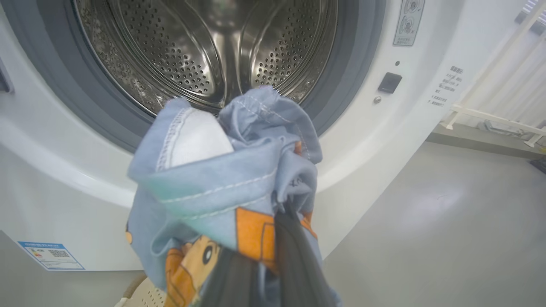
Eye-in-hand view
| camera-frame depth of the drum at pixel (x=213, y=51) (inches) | 18 |
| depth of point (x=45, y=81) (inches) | 7 |
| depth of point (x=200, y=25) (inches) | 17 |
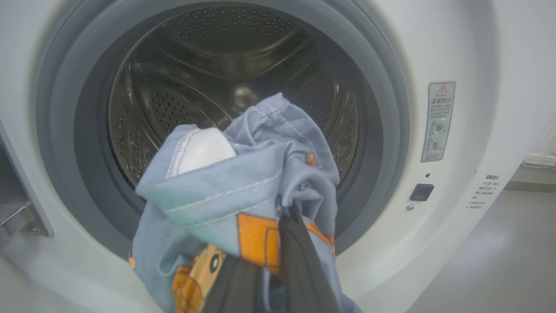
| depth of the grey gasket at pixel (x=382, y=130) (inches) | 7 |
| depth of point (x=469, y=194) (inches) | 8 |
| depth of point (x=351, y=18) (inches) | 5 |
